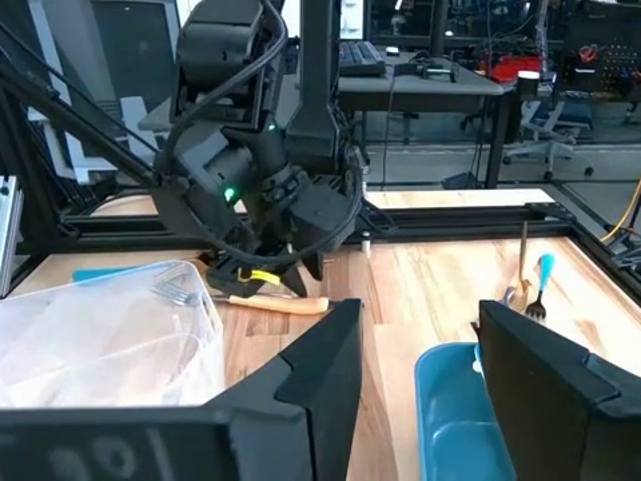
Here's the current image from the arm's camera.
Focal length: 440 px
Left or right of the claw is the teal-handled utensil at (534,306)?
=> right
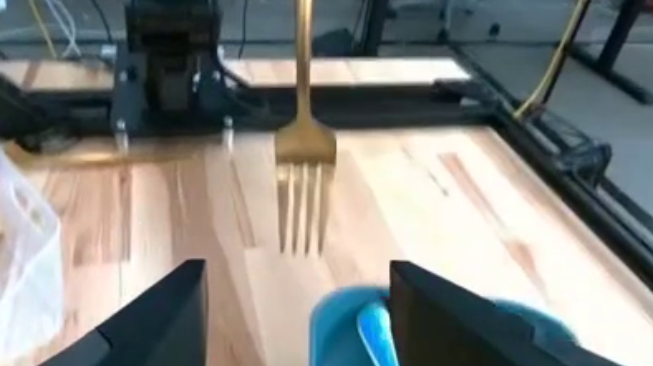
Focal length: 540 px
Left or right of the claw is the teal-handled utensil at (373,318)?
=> right
